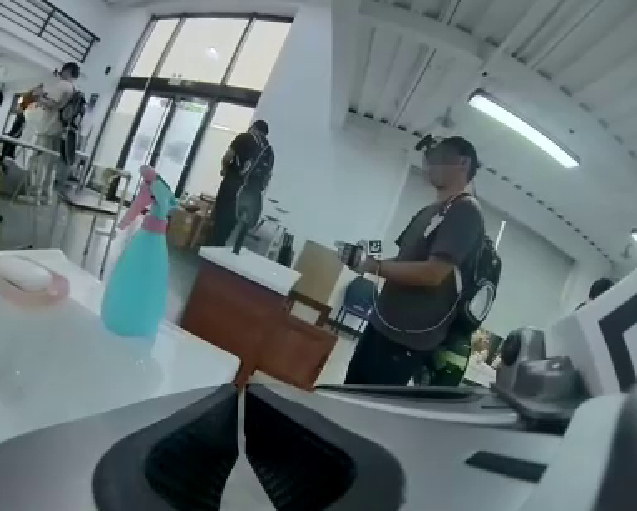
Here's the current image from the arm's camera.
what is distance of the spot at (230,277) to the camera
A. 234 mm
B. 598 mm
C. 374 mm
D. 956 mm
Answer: D.
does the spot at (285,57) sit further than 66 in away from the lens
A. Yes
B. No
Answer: A.
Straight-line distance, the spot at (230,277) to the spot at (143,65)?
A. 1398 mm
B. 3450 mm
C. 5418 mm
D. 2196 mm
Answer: C.
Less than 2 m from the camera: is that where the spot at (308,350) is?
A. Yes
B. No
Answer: A.
